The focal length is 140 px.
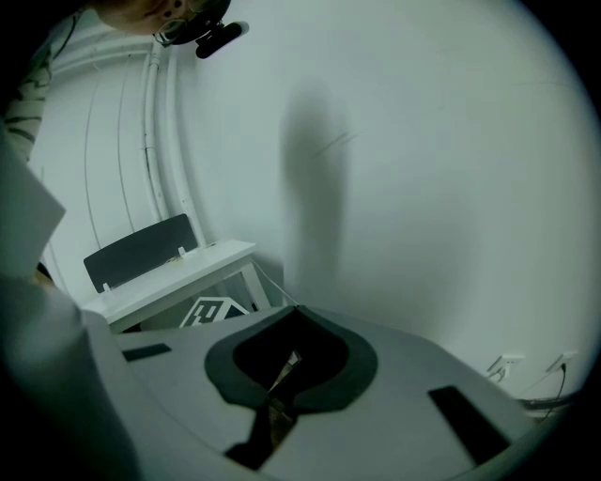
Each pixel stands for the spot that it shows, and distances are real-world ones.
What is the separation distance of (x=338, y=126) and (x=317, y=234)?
1.000 feet

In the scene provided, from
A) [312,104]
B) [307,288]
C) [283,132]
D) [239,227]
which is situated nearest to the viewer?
[312,104]

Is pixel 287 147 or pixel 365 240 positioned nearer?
pixel 365 240

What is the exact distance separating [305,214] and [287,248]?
20.3 cm

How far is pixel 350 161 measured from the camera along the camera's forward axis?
0.952ft

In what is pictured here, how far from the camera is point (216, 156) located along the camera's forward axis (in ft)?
2.63

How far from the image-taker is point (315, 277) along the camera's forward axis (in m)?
0.54

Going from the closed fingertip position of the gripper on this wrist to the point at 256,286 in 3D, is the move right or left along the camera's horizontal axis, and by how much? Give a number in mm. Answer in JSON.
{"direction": "left", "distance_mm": 156}

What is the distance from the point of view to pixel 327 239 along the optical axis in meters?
0.43

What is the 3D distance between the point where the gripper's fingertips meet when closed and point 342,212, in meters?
0.30

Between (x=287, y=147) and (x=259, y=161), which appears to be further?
(x=259, y=161)

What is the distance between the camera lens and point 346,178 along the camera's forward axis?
31.6cm

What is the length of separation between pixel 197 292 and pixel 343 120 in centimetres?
62.8

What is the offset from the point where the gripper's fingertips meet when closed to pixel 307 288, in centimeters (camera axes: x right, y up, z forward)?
(4.6, -17.7, 51.0)

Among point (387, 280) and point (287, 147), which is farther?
point (287, 147)

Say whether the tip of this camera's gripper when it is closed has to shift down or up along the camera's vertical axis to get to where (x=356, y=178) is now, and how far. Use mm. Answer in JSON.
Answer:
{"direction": "up", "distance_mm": 187}

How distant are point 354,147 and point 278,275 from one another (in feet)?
2.26

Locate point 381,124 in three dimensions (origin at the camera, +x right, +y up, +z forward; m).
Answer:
(0.162, 0.221, 0.212)

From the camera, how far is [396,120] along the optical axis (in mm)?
190

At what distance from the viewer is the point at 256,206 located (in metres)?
0.65

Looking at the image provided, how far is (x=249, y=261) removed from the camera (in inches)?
19.85

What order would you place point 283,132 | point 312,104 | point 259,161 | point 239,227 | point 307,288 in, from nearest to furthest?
point 312,104 → point 283,132 → point 259,161 → point 307,288 → point 239,227

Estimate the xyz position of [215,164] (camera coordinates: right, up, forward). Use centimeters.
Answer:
(-58.1, 50.8, 85.2)

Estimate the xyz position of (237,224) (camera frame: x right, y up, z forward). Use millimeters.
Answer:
(-420, 86, 926)

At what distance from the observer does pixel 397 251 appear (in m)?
0.29

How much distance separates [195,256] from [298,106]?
75.0 cm

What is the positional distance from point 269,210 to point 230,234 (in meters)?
0.67
